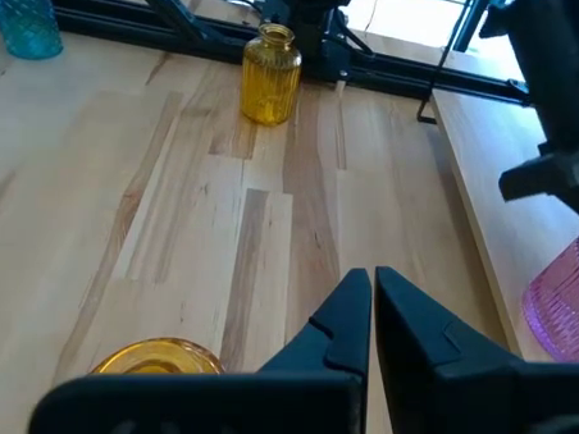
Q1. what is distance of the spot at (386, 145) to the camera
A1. About 48.5 centimetres

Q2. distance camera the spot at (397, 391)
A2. About 7.6 centimetres

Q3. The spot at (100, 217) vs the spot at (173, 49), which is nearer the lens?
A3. The spot at (100, 217)

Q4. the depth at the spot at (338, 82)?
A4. About 53.8 centimetres

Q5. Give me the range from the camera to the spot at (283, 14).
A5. About 49.8 centimetres

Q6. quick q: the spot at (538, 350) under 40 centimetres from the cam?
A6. Yes

